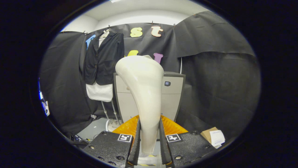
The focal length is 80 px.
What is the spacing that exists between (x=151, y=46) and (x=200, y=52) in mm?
682

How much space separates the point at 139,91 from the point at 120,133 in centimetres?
8.1

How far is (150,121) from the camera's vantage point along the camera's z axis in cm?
11.2

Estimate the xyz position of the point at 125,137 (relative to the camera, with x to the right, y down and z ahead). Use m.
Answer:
(-0.028, 0.063, 0.062)

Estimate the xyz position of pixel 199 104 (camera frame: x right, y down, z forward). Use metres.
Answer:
(0.551, 0.230, 0.712)

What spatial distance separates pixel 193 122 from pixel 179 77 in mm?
714

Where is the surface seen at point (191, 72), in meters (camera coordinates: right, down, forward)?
(0.499, -0.211, 0.838)

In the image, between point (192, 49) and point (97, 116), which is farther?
point (97, 116)

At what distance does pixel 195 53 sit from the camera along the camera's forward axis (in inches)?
25.07

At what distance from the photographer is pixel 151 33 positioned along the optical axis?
34.48 inches

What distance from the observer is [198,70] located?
2.343ft

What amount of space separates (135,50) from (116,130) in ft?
3.499

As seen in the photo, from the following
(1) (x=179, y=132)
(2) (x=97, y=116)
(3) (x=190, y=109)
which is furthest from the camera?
(2) (x=97, y=116)

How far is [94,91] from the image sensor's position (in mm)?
563

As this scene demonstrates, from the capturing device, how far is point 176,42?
0.895m

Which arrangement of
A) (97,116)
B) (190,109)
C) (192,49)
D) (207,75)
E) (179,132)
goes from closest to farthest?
(179,132), (207,75), (192,49), (190,109), (97,116)

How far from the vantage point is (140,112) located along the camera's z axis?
122mm

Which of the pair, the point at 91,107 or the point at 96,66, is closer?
the point at 96,66

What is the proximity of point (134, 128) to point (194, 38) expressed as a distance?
97.6cm

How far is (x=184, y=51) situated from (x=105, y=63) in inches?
35.47

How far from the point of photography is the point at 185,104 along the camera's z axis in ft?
3.187

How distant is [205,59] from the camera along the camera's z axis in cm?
56.4

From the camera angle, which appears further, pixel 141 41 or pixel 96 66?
pixel 141 41
